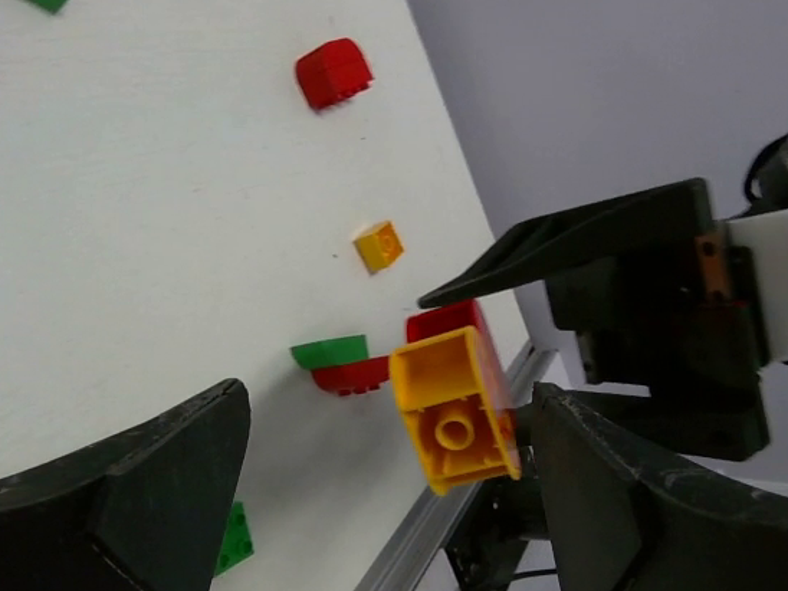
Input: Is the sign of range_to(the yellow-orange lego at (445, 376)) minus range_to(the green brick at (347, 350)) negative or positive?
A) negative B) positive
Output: A) negative
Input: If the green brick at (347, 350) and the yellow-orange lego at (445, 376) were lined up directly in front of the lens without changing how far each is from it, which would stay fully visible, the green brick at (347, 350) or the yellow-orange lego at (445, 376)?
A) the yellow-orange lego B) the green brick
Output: A) the yellow-orange lego
